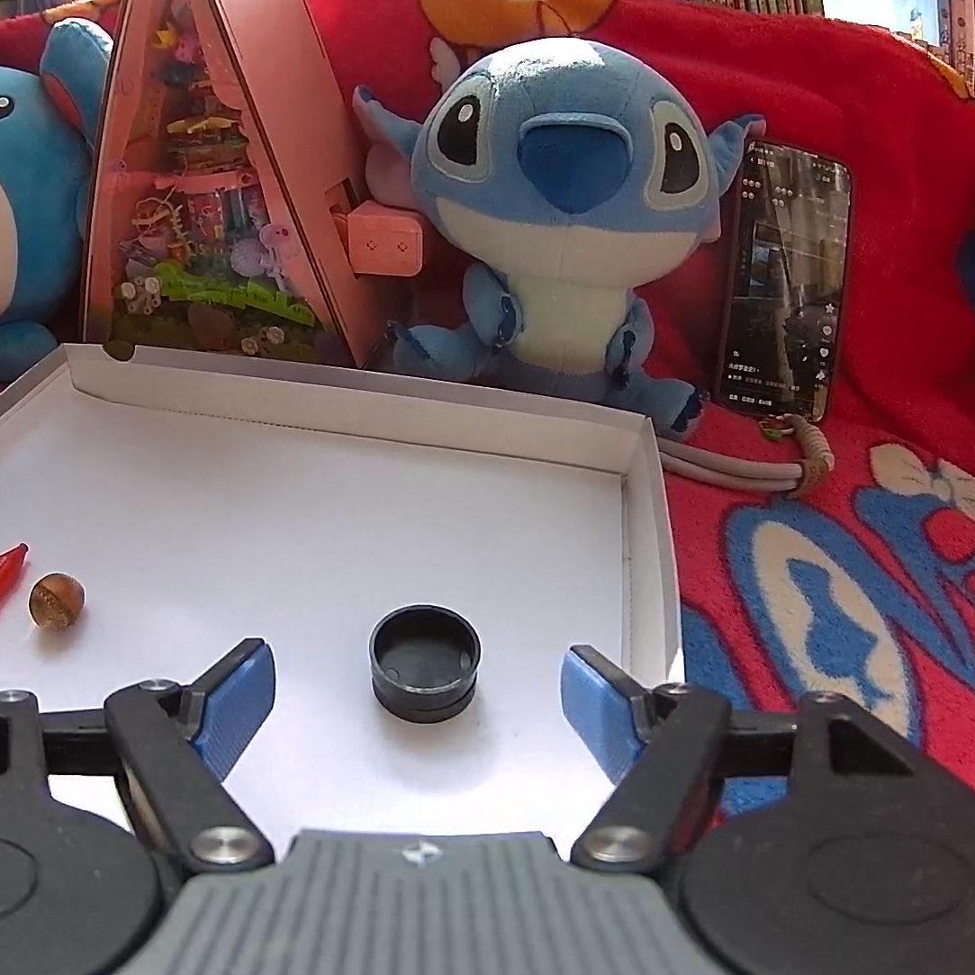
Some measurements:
If the black round cap at pixel column 424, row 652 started tipping sideways toward the nut at pixel column 57, row 602, which side of the black round cap at pixel column 424, row 652, right or left as the camera sees it, would need a brace?
A. right B. left
B. left
Was the camera aimed too far right to have the phone centred?
A. yes B. no
B. no
From the camera's angle, does the nut at pixel column 57, row 602 head right if it's pushed at the phone?
A. no B. yes
B. yes
Zoomed in at the top of this image and scrolling down, which of the phone or the black round cap at pixel column 424, row 652 comes into view first?
A. the phone B. the black round cap
A. the phone
In top-left-origin pixel coordinates, is the y of the phone minus the y of the nut at pixel column 57, row 602 positive or negative?
A. negative B. positive
A. negative
Would it be incorrect to say the phone sits farther from the lens than the nut at pixel column 57, row 602?
A. yes B. no
B. no
